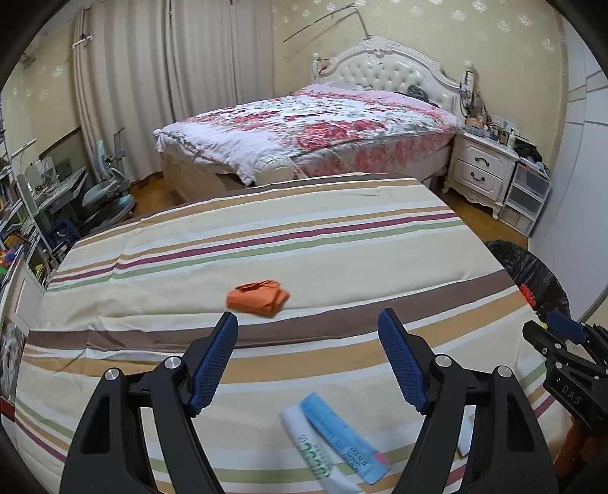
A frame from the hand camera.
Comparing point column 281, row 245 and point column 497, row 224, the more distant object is point column 497, row 224.
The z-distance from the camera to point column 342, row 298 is twenty-two centimetres.
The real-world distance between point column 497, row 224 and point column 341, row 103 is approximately one hundred forty-nine centimetres.
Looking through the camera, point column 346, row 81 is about two hundred three centimetres away.
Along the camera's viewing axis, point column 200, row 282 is twenty-four centimetres out.
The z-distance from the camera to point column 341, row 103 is one hundred thirty-nine centimetres.
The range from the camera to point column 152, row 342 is nineteen centimetres.
